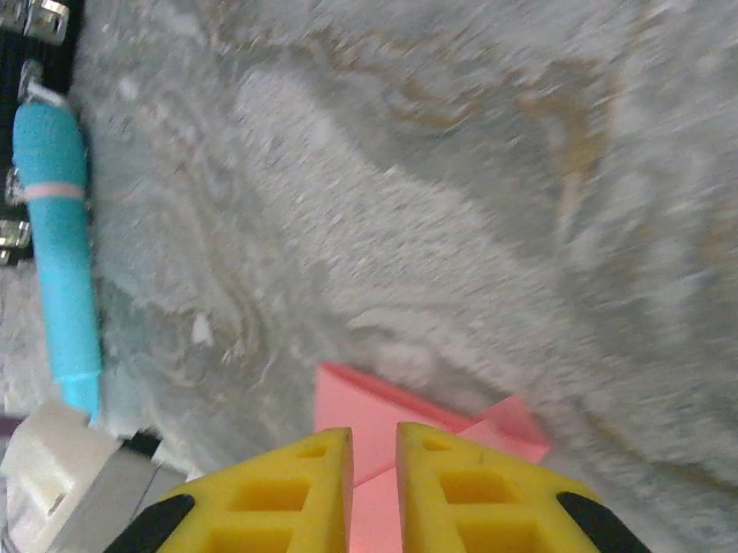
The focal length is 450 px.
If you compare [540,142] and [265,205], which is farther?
[265,205]

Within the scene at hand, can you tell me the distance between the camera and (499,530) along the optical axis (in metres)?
0.059

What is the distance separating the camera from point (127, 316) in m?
0.306

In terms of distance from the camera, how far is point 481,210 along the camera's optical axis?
13.0 cm

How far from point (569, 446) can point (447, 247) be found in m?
0.064

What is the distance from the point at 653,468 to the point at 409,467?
6.8 cm

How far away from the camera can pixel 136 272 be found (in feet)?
0.965

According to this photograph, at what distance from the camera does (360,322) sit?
16.3 centimetres

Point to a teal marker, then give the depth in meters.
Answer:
(63, 242), 0.321 meters

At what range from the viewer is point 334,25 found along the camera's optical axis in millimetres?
168

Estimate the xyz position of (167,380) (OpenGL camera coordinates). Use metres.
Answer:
(-0.121, -0.062, -0.267)

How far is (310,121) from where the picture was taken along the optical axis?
0.178 m

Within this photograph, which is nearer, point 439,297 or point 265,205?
point 439,297

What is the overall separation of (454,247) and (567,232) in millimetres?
33

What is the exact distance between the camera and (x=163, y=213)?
26.7 cm

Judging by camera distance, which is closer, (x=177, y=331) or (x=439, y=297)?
(x=439, y=297)

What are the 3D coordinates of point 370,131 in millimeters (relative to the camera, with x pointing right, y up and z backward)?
(0, 51, -157)
